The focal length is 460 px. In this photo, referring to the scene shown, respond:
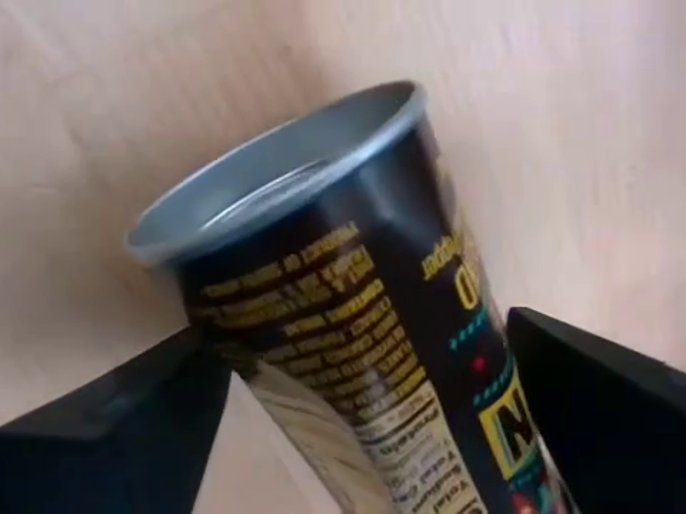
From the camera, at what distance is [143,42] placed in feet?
0.258

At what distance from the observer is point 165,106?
0.083 meters

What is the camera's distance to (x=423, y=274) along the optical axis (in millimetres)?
72

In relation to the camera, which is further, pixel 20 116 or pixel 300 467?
pixel 300 467

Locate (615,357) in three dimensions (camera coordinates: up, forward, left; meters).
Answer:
(-0.017, 0.081, -0.046)

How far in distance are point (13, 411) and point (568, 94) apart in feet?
0.461

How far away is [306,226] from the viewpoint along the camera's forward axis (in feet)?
0.208

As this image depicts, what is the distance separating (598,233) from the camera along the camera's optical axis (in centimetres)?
11.5

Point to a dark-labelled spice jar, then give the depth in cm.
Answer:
(335, 286), 6.7 cm

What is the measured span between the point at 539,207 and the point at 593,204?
0.56 inches

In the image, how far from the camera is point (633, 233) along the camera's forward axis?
0.118 m

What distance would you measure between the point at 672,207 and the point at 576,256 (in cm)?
2.6

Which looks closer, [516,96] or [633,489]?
[633,489]

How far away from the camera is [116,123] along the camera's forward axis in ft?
0.271

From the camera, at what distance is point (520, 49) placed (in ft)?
0.308

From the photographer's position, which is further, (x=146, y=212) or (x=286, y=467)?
(x=286, y=467)

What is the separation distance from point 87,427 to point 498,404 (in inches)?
2.60

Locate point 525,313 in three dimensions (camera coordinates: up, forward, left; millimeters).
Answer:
(-12, 103, -40)
